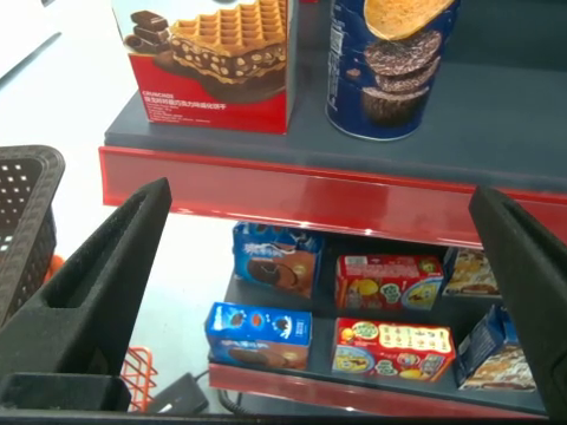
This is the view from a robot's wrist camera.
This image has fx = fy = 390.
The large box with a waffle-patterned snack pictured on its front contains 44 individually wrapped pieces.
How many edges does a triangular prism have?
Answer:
Nine edges.
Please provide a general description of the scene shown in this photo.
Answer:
The photo shows a shelving unit with red front edges holding packaged snacks on two levels, viewed between two dark gripper fingers. The upper level holds a large box and a cylindrical container, while the lower level holds smaller boxes in blue and red packaging. Part of a dark perforated basket is visible at the left edge.
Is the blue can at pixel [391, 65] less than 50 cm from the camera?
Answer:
yes
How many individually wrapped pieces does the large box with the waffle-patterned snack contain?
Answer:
44 pieces.
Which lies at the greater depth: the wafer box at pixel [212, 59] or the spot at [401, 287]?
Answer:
the spot at [401, 287]
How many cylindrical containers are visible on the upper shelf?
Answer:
One.
